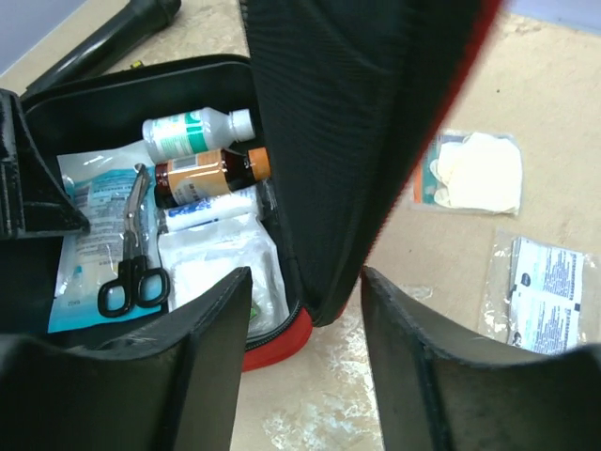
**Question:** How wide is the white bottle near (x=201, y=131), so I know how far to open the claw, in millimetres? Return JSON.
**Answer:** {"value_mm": 39}

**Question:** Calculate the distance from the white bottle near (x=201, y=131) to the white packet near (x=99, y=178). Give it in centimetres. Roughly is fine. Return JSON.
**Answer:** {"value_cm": 11}

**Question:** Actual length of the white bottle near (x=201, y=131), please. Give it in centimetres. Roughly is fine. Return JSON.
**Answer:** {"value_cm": 10}

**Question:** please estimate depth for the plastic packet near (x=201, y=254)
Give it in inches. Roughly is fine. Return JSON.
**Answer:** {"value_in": 12}

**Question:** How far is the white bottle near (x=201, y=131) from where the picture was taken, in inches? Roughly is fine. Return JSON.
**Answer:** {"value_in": 13}

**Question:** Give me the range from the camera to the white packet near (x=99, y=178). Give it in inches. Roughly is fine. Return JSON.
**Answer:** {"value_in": 14}

